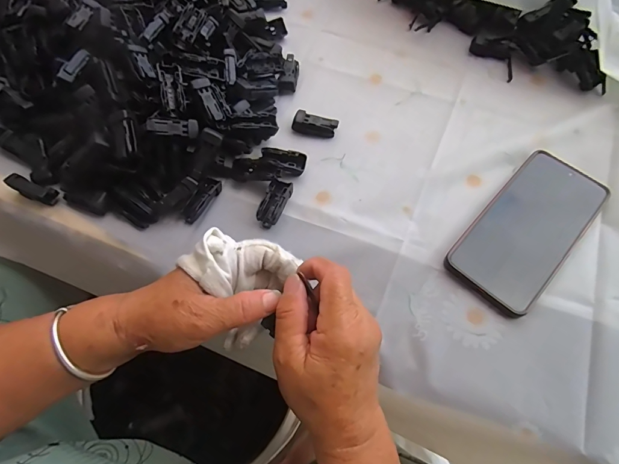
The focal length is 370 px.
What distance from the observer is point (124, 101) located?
357mm

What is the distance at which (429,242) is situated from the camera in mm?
332

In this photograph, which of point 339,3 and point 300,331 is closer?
point 300,331

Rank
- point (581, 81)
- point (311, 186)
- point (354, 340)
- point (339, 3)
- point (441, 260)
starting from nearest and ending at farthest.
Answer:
1. point (354, 340)
2. point (441, 260)
3. point (311, 186)
4. point (581, 81)
5. point (339, 3)

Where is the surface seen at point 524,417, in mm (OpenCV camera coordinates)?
(158, 137, 267)

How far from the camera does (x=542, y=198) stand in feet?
1.131

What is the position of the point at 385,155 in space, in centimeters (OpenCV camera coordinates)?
(7.9, -8.0, 38.3)

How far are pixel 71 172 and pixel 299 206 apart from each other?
21.9 centimetres

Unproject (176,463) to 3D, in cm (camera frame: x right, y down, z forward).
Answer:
(-12.5, 21.7, 34.1)

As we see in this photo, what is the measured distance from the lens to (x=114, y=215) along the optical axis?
354 mm

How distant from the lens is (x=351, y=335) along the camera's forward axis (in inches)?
8.93

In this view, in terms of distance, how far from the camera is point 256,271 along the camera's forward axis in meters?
0.278

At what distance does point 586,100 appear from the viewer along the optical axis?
405 mm

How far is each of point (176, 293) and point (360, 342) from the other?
127mm

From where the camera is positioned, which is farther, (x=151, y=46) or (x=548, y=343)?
(x=151, y=46)

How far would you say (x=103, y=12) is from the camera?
0.371 metres

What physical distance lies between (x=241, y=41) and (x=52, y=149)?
0.230 meters

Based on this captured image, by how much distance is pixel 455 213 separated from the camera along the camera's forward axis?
0.345m

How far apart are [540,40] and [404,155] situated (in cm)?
22.3

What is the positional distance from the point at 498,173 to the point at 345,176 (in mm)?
150

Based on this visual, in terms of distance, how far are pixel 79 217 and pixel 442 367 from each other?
357mm

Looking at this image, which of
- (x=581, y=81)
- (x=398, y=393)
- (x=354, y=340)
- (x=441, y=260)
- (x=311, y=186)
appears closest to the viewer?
(x=354, y=340)

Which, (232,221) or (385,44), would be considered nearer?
(232,221)
